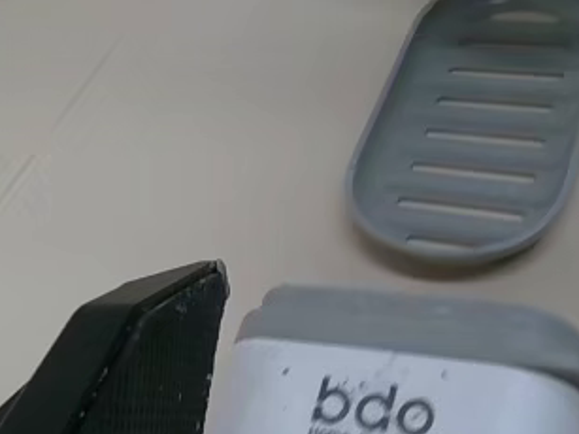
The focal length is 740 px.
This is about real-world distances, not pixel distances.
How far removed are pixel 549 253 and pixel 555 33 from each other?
72 millimetres

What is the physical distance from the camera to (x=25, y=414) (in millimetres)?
67

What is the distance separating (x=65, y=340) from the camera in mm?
76

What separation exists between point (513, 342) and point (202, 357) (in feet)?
0.163

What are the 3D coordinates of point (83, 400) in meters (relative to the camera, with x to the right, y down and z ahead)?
(-0.018, 0.016, 0.067)

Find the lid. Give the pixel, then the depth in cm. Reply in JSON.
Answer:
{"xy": [442, 325], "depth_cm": 12.1}

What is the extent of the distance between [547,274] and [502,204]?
0.068 feet

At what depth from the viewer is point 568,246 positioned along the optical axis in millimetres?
156

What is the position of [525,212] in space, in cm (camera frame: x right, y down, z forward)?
(5.4, -0.1, 16.2)

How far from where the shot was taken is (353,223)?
0.569ft

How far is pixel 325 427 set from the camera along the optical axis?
11.7 cm

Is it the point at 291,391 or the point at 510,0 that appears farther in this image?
the point at 510,0

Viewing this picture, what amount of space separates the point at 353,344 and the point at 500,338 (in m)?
0.025

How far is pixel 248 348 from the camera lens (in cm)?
13.0

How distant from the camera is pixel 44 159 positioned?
231mm

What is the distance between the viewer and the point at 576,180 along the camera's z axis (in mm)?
166

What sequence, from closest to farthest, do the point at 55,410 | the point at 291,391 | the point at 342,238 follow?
the point at 55,410, the point at 291,391, the point at 342,238
